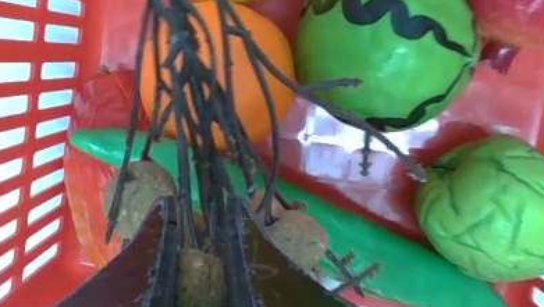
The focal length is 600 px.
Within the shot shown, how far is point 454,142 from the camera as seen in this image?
331mm

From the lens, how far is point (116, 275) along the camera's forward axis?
91mm

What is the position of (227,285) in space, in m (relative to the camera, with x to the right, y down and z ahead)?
(-0.009, 0.026, 0.119)

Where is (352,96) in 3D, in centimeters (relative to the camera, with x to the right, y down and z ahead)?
(3.3, -2.4, 25.9)

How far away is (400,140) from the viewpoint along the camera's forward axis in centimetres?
33.1

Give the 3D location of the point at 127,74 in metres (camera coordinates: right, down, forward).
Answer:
(-0.074, -0.040, 0.299)

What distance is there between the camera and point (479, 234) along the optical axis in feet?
0.914

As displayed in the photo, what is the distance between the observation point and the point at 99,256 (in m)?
0.291

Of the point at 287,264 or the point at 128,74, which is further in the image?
the point at 128,74

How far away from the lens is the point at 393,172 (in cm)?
33.5

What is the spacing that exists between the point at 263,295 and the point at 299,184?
0.251 m

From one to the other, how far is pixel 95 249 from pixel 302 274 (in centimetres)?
21.7

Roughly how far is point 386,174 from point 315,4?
11.2 centimetres

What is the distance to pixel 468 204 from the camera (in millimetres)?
281

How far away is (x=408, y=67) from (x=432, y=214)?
0.263 feet

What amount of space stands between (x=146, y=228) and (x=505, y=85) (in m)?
0.260

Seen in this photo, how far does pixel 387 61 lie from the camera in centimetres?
24.8

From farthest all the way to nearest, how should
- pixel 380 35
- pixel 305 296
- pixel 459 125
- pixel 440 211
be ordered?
pixel 459 125 > pixel 440 211 > pixel 380 35 > pixel 305 296

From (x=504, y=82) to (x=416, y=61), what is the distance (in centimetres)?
10.0

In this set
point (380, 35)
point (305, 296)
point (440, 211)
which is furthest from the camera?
point (440, 211)

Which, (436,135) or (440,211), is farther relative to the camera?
(436,135)

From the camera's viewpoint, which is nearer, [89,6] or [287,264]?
[287,264]

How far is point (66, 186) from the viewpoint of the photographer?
296mm
